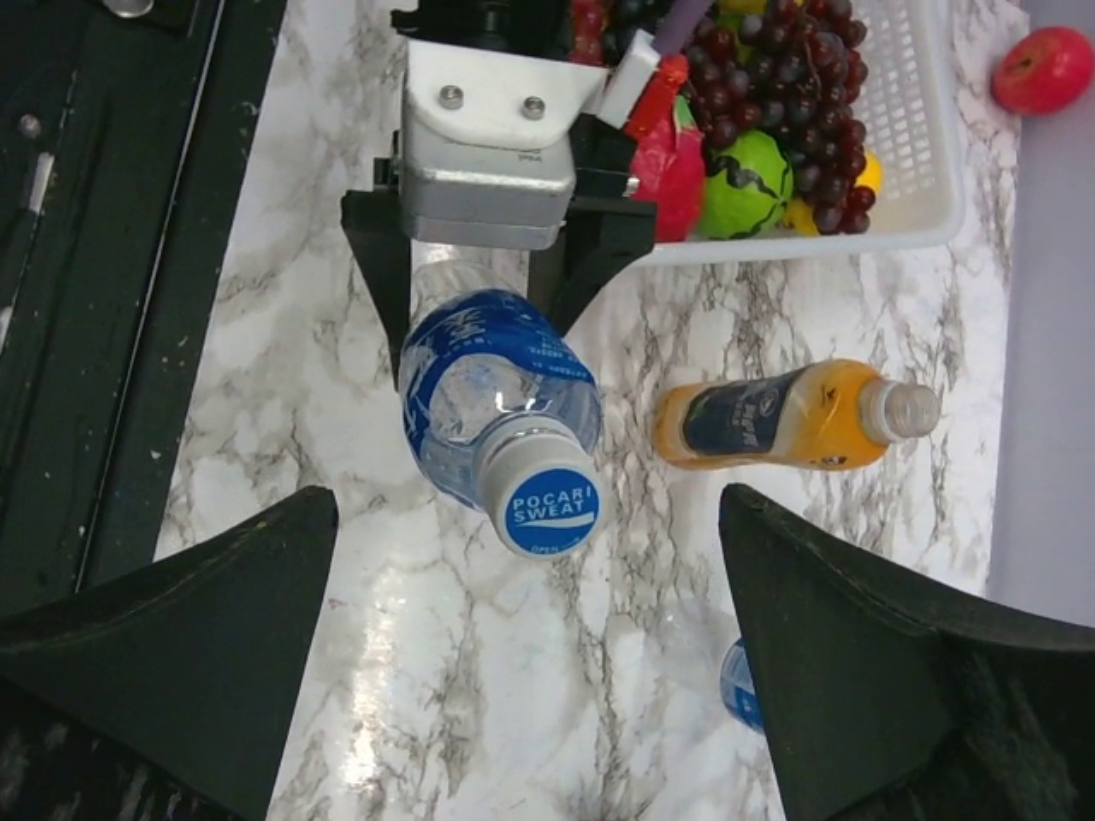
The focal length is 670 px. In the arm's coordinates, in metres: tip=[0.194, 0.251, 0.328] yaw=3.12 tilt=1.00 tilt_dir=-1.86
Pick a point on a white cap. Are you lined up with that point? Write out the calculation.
White cap: at (538, 483)
Going straight down, the gripper lands at: (504, 500)
Offset right in the image ~ 0.008 m
Offset up in the image ~ 0.003 m
Image right, in the arm's axes = (cos(yaw), sin(yaw)) = (cos(3.12), sin(3.12)) = (-1.000, 0.022)
Image up, in the arm's axes = (-sin(yaw), cos(yaw)) = (-0.022, -1.000)
Move = offset right * image right + offset up * image up = 0.008 * (-1.000, 0.022) + 0.003 * (-0.022, -1.000) = (-0.008, -0.003) m
New position = tip + move = (0.194, 0.251) + (-0.008, -0.003) = (0.186, 0.248) m
Distance to move = sqrt((-0.008)**2 + (-0.003)**2) = 0.009 m
Lined up (within 0.02 m)? 0.009 < 0.02, so yes
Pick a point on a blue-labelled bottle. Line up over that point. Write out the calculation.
Blue-labelled bottle: at (500, 401)
Going straight down, the gripper lands at: (504, 500)
Offset right in the image ~ 0.008 m
Offset up in the image ~ 0.027 m
Image right, in the arm's axes = (cos(yaw), sin(yaw)) = (cos(3.12), sin(3.12)) = (-1.000, 0.022)
Image up, in the arm's axes = (-sin(yaw), cos(yaw)) = (-0.022, -1.000)
Move = offset right * image right + offset up * image up = 0.008 * (-1.000, 0.022) + 0.027 * (-0.022, -1.000) = (-0.009, -0.027) m
New position = tip + move = (0.194, 0.251) + (-0.009, -0.027) = (0.185, 0.224) m
Distance to move = sqrt((-0.009)**2 + (-0.027)**2) = 0.028 m
Lined up to begin with (within 0.02 m)? 0.028 >= 0.02, so no
